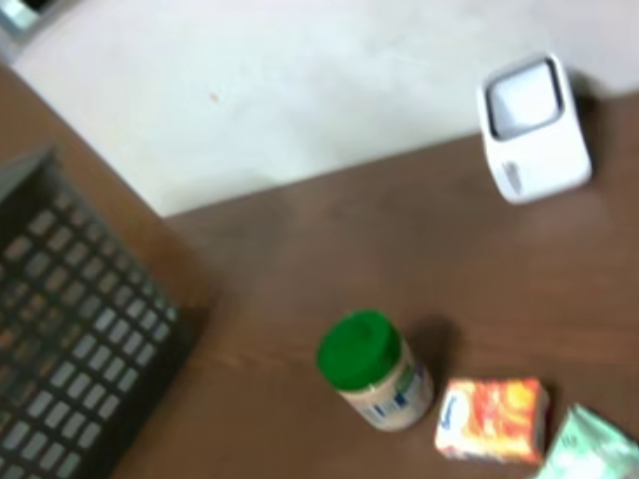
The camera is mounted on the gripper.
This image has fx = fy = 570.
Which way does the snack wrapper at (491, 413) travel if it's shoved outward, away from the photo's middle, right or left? right
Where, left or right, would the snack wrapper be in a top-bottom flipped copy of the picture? right
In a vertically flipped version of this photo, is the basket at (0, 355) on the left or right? left
